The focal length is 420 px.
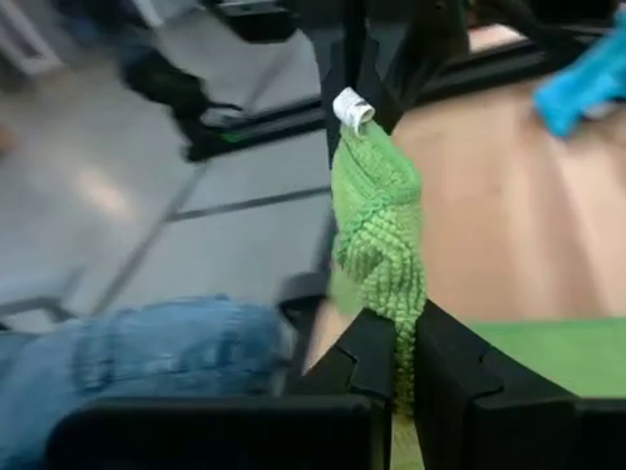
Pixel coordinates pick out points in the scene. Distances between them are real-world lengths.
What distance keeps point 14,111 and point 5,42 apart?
681 mm

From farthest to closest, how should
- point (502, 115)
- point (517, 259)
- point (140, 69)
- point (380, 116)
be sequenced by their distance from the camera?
point (140, 69), point (502, 115), point (517, 259), point (380, 116)

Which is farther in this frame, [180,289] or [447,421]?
[180,289]

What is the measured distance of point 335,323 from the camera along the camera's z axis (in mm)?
303

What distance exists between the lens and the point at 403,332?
0.287ft

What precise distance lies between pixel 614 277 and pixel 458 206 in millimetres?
128

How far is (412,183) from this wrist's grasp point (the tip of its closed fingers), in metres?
0.04

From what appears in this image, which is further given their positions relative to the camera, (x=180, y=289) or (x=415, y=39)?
(x=180, y=289)

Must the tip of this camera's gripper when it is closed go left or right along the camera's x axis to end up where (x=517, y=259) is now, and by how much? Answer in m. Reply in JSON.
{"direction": "right", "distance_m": 0.118}

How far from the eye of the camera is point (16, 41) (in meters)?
4.68

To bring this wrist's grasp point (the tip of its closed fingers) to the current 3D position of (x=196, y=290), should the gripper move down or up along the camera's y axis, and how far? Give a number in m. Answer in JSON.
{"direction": "down", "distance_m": 0.208}

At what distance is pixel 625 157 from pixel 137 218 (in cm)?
254.2

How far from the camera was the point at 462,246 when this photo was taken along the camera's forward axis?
305 mm

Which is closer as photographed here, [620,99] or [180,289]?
[620,99]

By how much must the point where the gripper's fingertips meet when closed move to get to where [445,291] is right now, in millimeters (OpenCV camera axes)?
(70, 20, 175)

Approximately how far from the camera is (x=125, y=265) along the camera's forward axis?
7.159 feet

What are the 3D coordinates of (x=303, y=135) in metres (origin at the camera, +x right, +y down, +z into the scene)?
(-0.011, -0.128, 0.548)

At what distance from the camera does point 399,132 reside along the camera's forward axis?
1.512 feet

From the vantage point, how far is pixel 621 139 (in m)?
0.32

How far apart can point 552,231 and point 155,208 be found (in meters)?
2.50

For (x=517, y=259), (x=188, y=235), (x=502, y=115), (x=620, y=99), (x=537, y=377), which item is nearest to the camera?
(x=537, y=377)

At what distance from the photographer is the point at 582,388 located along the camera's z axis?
202mm

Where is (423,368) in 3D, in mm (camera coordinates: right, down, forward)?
(22, 26, 81)

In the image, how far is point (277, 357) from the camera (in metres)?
0.30

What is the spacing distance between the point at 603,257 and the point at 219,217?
6.591 feet

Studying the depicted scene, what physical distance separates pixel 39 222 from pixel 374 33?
3.52 m

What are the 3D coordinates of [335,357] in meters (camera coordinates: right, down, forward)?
(0.004, 0.020, 0.070)
